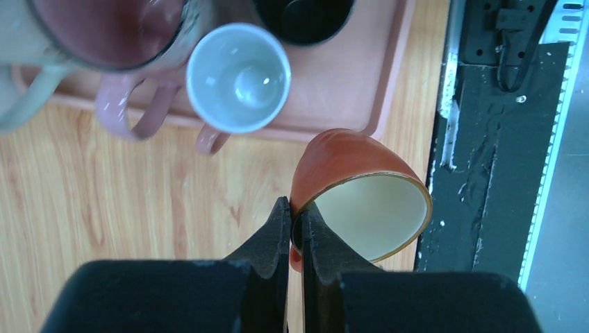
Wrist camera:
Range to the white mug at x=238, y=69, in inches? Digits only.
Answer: 10.4
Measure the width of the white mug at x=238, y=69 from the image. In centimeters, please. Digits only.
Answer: 7.0
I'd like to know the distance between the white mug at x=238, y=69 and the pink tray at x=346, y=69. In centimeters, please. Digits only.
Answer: 10.0
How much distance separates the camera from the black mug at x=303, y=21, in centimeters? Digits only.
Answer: 26.5
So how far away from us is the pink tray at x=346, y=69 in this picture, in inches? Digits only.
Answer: 11.0
